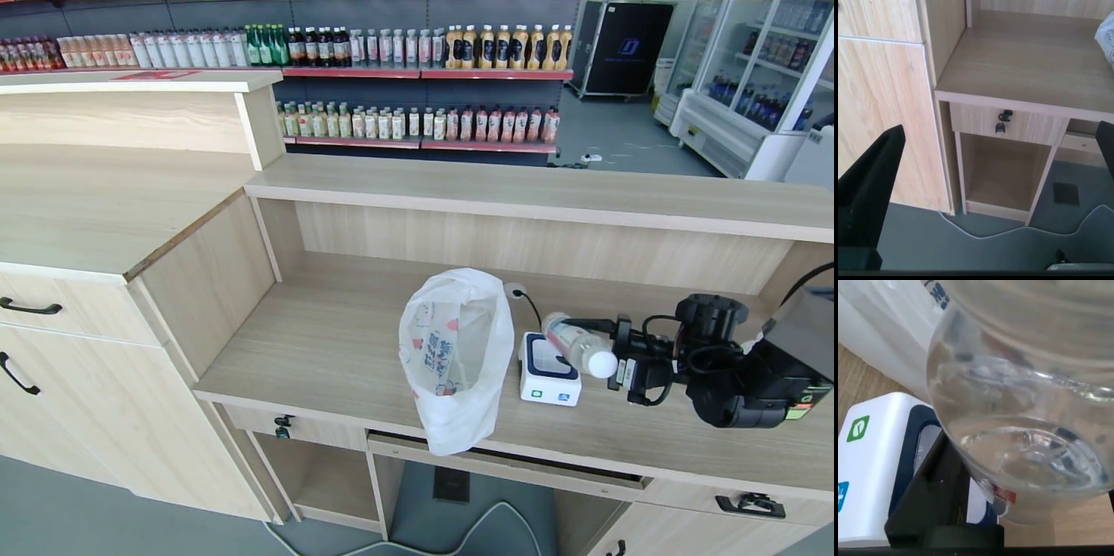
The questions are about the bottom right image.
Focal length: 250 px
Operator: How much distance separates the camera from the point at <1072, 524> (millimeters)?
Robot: Maybe 346 millimeters.
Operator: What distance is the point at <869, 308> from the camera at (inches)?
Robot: It's about 8.1 inches away.
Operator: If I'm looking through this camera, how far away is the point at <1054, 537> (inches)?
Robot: Its depth is about 13.8 inches.
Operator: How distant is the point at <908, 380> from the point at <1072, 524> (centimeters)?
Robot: They're about 29.4 centimeters apart.
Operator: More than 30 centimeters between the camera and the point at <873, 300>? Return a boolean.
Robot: False
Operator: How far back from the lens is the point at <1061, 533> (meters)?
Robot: Maybe 0.350 meters.
